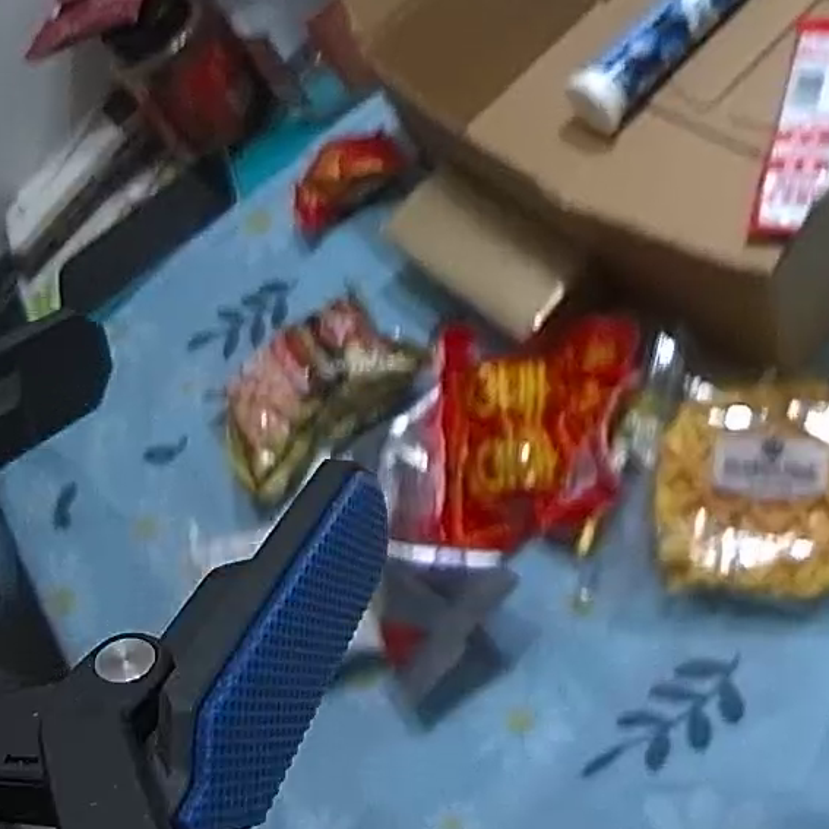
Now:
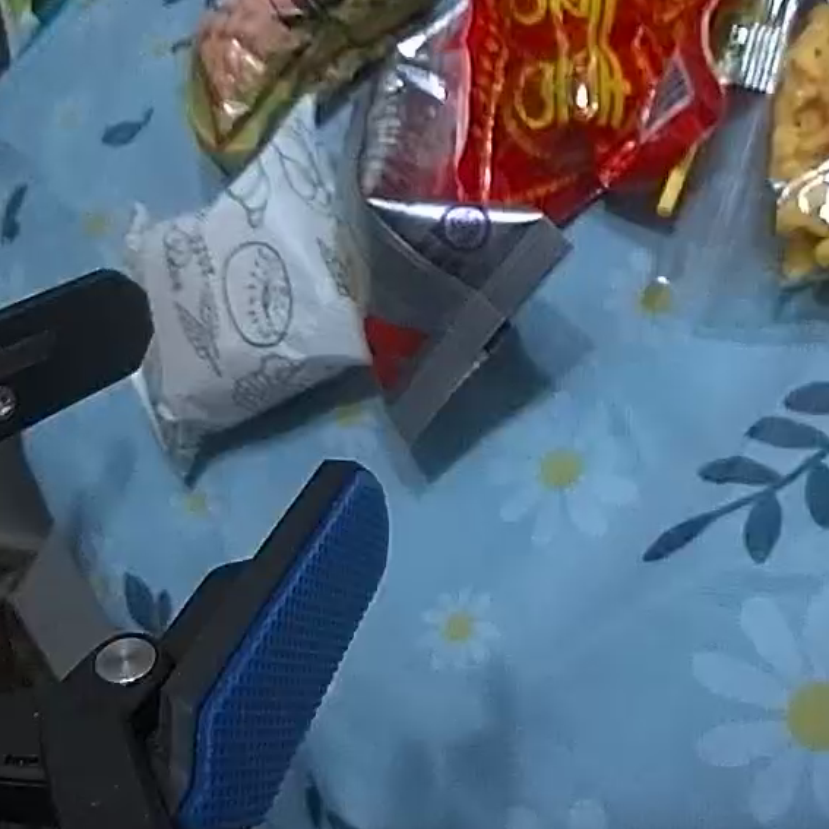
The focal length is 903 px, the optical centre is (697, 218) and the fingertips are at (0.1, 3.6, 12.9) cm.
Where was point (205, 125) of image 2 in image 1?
[242, 467]
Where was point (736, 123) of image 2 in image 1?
[629, 488]
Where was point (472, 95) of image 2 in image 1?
[446, 463]
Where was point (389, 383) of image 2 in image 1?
[399, 662]
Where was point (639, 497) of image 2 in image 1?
[575, 736]
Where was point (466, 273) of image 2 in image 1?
[450, 594]
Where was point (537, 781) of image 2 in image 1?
out of view
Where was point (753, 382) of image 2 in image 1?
[651, 659]
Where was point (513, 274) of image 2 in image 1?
[483, 593]
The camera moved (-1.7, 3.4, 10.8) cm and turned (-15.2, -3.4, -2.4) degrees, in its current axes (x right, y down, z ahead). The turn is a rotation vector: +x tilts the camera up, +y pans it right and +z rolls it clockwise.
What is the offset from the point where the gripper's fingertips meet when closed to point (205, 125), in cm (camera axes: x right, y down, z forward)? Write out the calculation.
Same point in image 1: (242, 467)
Lens distortion: too large to triangulate
Depth by eye ≈ 25.0 cm
Right of the camera ≈ -15.3 cm
Down from the camera ≈ -2.9 cm
Offset = (right, down, depth) - fingertips = (-15.3, -2.9, 25.0) - (0.1, 3.6, 12.9) = (-15.4, -6.5, 12.1) cm
Between the fingers? no
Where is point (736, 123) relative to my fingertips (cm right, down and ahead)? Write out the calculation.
Same point in image 1: (629, 488)
Lens distortion: too large to triangulate
Depth by eye ≈ 23.0 cm
Right of the camera = (x - centre x) · depth / focal length = (736 - 697) · 23.0 / 903 = 1.0 cm
Down from the camera = (y - centre y) · depth / focal length = (123 - 218) · 23.0 / 903 = -2.4 cm
Offset = (right, down, depth) - fingertips = (1.0, -2.4, 23.0) - (0.1, 3.6, 12.9) = (0.9, -6.0, 10.1) cm
Between the fingers? no
